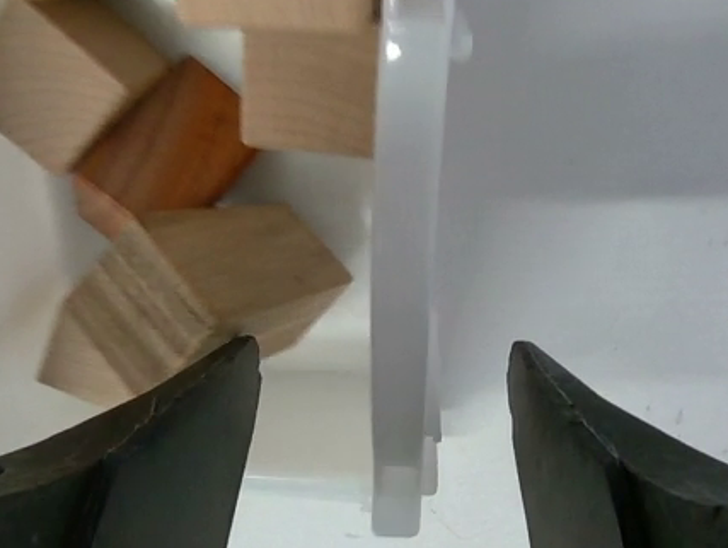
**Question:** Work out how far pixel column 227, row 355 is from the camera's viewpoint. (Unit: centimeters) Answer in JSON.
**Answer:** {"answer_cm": 13.4}

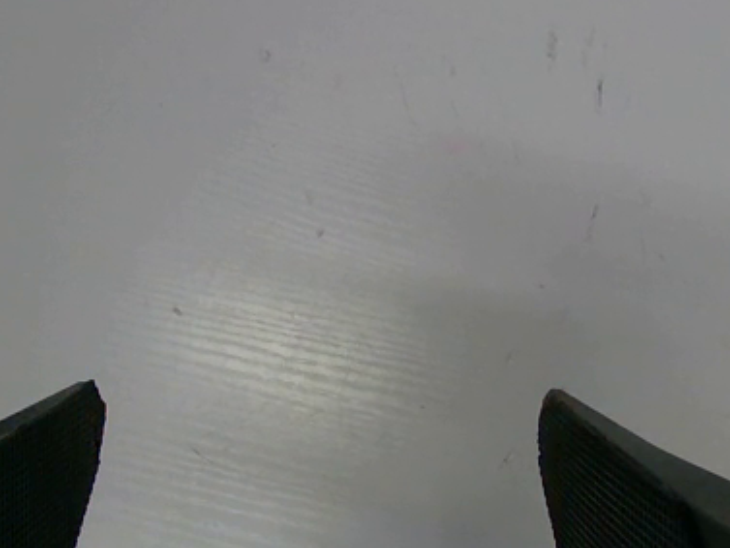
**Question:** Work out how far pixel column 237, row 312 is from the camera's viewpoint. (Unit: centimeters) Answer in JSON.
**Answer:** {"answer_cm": 30.1}

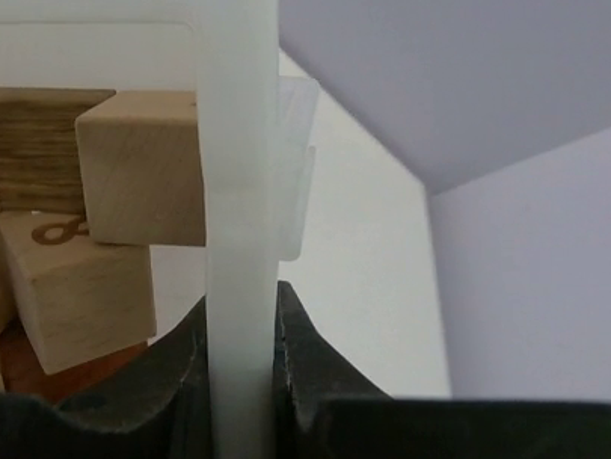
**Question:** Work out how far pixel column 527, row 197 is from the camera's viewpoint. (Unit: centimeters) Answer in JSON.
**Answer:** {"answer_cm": 68.7}

